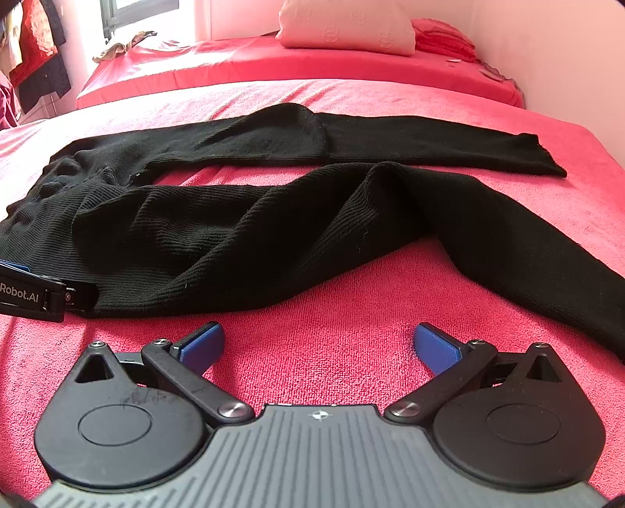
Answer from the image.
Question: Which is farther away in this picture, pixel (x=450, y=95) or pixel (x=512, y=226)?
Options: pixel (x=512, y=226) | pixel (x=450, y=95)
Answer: pixel (x=450, y=95)

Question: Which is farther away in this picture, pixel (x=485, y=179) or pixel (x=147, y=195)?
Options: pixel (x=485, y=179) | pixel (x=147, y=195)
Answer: pixel (x=485, y=179)

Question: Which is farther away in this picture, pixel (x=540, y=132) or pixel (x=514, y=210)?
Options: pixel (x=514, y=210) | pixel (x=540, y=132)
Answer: pixel (x=540, y=132)

